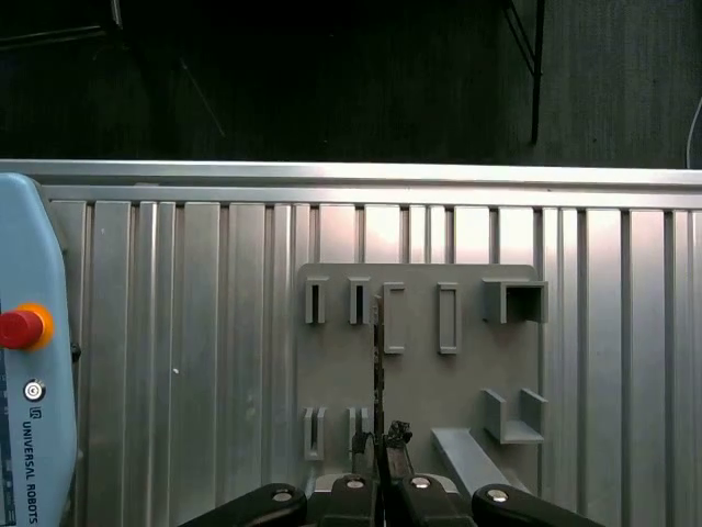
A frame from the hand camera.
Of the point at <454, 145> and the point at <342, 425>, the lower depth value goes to the point at <342, 425>.
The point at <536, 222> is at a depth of 0.390 metres.
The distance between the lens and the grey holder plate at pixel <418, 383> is 0.373 metres.
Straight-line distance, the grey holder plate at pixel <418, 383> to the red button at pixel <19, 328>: 0.313 metres.
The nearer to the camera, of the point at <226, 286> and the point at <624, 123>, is the point at <226, 286>.
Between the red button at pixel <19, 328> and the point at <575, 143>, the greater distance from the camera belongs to the point at <575, 143>.
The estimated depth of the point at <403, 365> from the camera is 0.373 metres.
